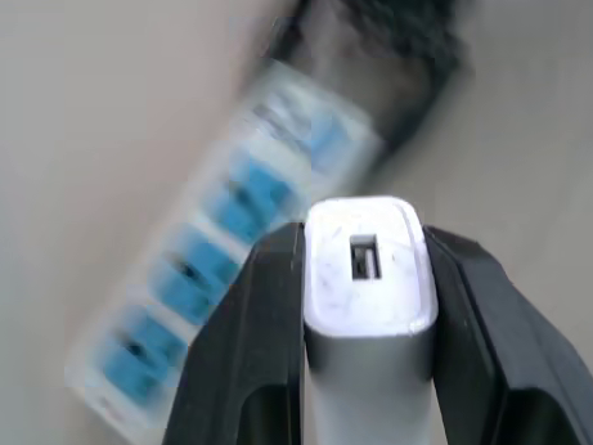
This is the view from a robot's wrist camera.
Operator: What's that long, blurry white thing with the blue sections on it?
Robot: It looks like a power strip with blue socket panels.
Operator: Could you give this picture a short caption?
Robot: A dark gripper holds a white charger-like block above a blurry power strip.
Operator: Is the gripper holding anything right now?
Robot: Yes, it's holding a white, rounded block with a small rectangular port in its end, which looks like a charger.
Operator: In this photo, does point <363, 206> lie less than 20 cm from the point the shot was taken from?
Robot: yes
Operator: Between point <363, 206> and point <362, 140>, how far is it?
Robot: around 12.6 cm
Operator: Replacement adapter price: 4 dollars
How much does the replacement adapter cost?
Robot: The replacement adapter costs 4 dollars.
